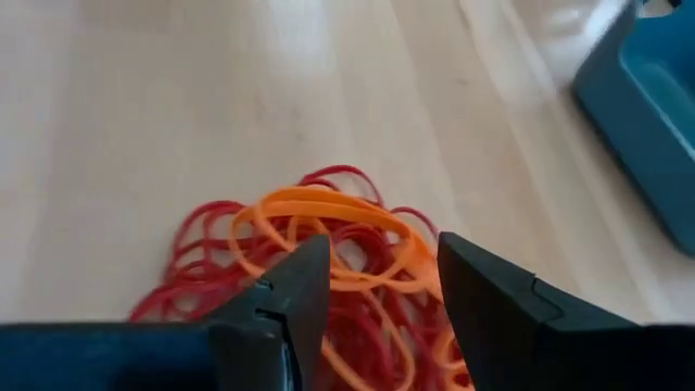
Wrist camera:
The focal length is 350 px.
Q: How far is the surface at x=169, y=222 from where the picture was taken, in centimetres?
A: Its depth is about 15.7 centimetres.
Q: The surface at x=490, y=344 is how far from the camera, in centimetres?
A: Estimated at 7.4 centimetres.
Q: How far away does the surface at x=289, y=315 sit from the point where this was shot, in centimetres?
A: I'd estimate 6.2 centimetres.
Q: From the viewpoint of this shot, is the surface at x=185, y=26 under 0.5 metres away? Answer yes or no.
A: yes
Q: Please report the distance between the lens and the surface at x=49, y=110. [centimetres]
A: Approximately 17.2 centimetres.
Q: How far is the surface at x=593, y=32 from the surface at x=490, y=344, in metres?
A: It comes to 0.282 metres.
